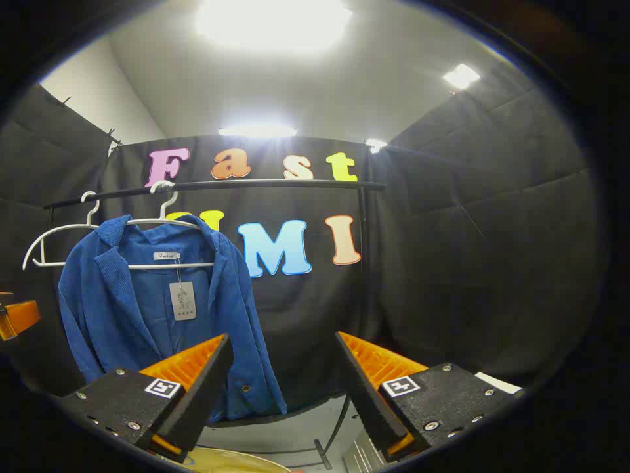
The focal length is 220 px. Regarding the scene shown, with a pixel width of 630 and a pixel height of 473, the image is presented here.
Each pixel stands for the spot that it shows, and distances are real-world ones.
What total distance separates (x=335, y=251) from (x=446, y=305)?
62.2 centimetres

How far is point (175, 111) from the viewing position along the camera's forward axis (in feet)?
5.831

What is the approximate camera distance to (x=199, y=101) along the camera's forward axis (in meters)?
1.747

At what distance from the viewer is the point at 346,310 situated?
3.328 feet

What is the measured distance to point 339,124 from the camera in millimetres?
2563

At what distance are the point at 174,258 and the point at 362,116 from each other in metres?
2.890

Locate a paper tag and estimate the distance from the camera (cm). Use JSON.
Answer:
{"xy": [182, 300], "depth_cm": 33.1}

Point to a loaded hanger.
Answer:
(165, 221)

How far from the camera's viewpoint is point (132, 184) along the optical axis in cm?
80.4

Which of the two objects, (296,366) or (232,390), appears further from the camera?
(296,366)

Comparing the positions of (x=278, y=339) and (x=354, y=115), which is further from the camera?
(x=354, y=115)

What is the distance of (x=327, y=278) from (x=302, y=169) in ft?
2.315

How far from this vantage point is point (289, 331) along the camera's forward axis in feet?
2.856

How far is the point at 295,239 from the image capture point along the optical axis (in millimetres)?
1016

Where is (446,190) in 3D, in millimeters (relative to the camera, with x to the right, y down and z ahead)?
(614, -239, 812)

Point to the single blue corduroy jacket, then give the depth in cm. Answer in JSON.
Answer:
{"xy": [151, 309], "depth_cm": 27.4}

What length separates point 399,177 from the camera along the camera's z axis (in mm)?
1085

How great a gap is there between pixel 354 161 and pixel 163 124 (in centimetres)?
270.7

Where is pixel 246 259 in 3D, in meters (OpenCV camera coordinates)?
(-0.316, 0.120, 0.933)

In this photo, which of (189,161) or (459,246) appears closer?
(459,246)
